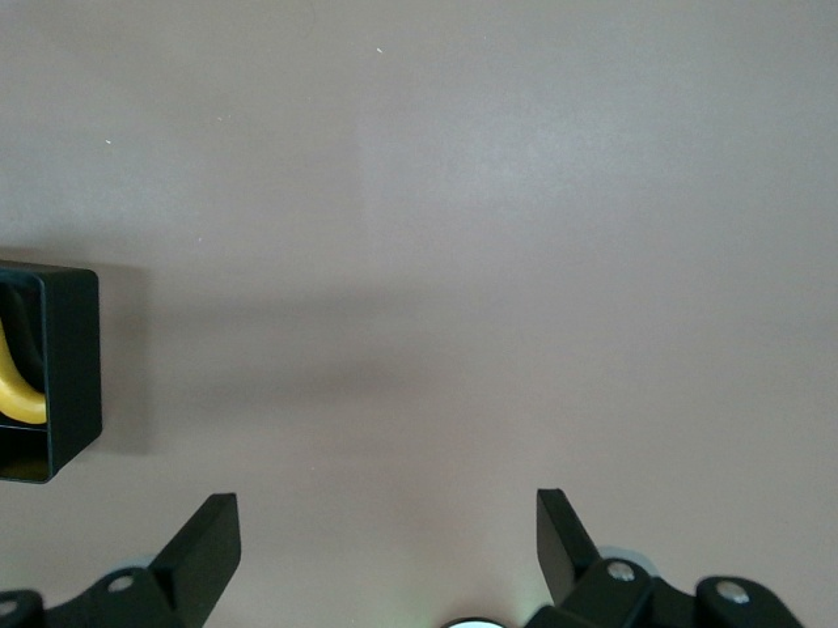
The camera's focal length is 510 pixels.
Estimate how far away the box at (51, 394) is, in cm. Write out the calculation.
Physical size ≈ 24.0 cm
Edge pixels: (51, 266), (51, 479)
Apparent size = 479 - 266 = 213 px
Distance = focal length × physical size / apparent size = 510 × 24.0 / 213 = 57.5 cm
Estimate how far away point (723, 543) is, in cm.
66.4
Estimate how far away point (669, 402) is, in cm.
62.9
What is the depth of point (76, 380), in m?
0.588
